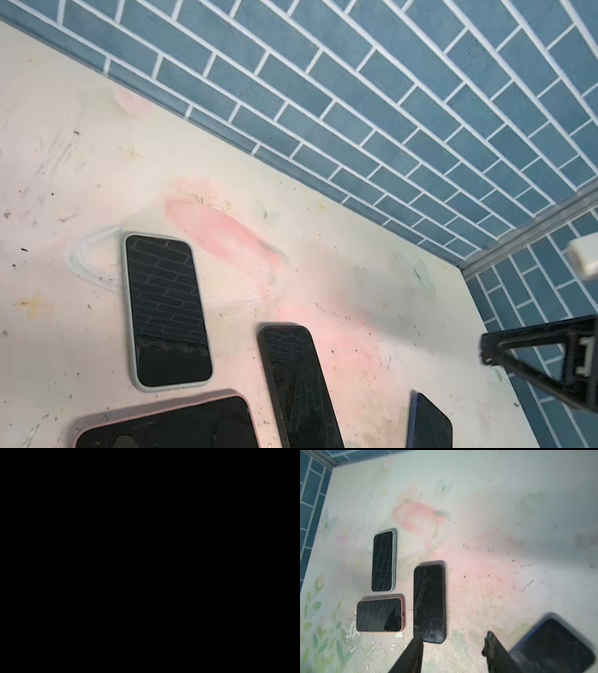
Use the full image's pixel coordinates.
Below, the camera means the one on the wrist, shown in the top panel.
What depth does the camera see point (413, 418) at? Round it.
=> Looks like 17 inches.
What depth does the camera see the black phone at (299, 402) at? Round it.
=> Looks like 13 inches.
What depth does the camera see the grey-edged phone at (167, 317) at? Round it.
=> Looks like 12 inches.
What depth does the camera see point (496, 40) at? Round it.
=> Looks like 22 inches.
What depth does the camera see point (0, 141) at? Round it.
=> Looks like 12 inches.
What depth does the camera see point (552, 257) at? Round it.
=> Looks like 32 inches.
